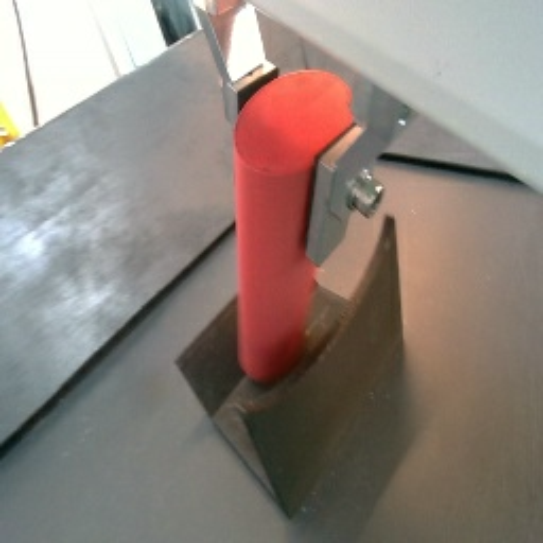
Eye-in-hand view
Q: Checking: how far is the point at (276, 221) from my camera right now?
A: about 14.3 cm
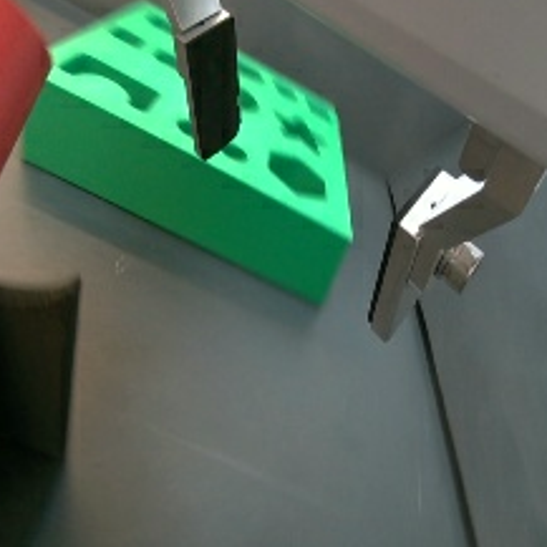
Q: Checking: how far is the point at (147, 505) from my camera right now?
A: about 16.5 cm
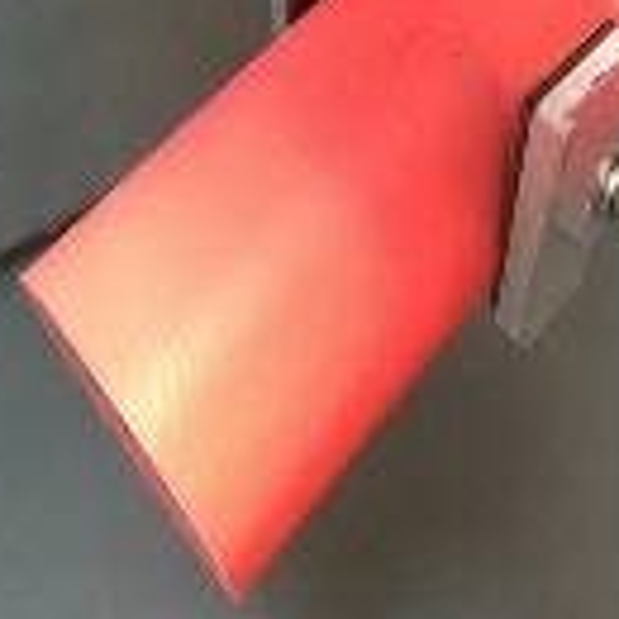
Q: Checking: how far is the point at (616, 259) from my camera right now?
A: about 24.2 cm
